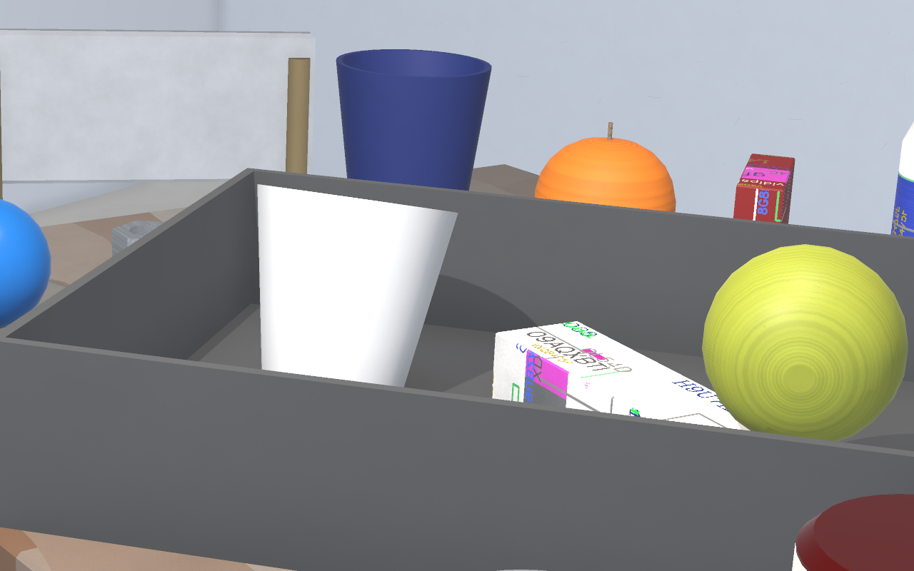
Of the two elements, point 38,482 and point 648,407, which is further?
point 648,407

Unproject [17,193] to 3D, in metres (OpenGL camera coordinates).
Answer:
(-1.086, 0.229, -4.634)

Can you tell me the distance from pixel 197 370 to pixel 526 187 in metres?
0.63

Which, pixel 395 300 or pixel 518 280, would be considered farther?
pixel 518 280

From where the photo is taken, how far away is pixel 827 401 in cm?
68.9

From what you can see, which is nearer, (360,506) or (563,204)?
(360,506)

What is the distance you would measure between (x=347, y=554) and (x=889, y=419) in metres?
0.31

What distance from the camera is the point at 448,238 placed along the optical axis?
84.3 centimetres

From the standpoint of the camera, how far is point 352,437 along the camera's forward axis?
2.207 ft

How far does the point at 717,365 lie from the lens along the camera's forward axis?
706 millimetres

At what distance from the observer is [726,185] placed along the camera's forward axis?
177.56 inches

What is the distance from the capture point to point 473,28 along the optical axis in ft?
15.66

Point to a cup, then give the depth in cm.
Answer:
[412, 115], 106.8 cm

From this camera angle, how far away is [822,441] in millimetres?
639

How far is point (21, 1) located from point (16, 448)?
156.85 inches

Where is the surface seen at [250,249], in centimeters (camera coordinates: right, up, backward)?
(-10.8, 1.9, -97.9)

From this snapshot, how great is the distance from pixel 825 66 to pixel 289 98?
2.24m

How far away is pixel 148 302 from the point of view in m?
0.84
